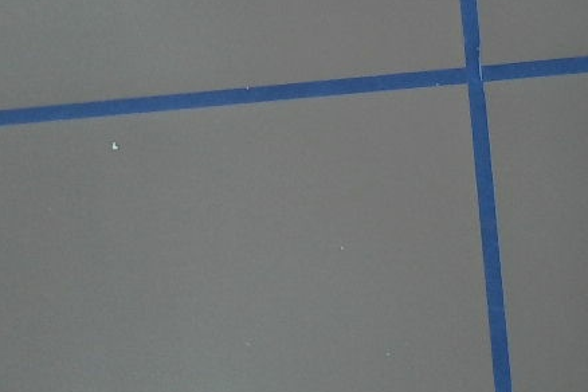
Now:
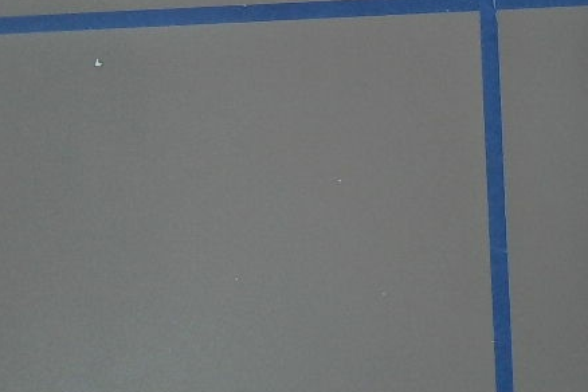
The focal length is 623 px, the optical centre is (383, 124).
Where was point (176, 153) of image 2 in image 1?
[189, 228]
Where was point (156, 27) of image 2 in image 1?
[167, 111]
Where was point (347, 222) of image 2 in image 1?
[351, 287]
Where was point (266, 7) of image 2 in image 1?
[268, 88]
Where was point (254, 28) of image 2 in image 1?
[257, 108]
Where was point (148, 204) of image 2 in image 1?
[165, 277]
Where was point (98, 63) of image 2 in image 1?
[115, 147]
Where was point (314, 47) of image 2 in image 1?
[314, 124]
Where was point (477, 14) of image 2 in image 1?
[465, 86]
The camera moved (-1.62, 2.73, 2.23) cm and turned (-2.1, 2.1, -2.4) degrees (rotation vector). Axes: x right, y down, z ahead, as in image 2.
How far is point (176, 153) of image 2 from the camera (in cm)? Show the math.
Match in image 1: (189, 228)
Lens distortion: small
Corrected for the turn = (189, 228) rotated by (2.1, -2.1, 2.4) degrees = (161, 197)
Parallax in y = 197 − 153 = 44 px
Pixels from centre = 197 − 124 = 73 px
Depth = (focal length × move down − pixels from centre × move ahead) / parallax = (623 × 2.73 − 73 × 2.23) / 44 = (1700.79 − 162.79) / 44 = 1538 / 44 = 35.0 cm
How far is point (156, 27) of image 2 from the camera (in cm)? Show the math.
Match in image 1: (167, 111)
Lens distortion: small
Corrected for the turn = (167, 111) rotated by (2.1, -2.1, 2.4) degrees = (142, 78)
Parallax in y = 78 − 27 = 51 px
Pixels from centre = 78 − 124 = -46 px
Depth = (focal length × move down − pixels from centre × move ahead) / parallax = (623 × 2.73 − (-46) × 2.23) / 51 = (1700.79 − (-102.58)) / 51 = 1803.37 / 51 = 35.4 cm
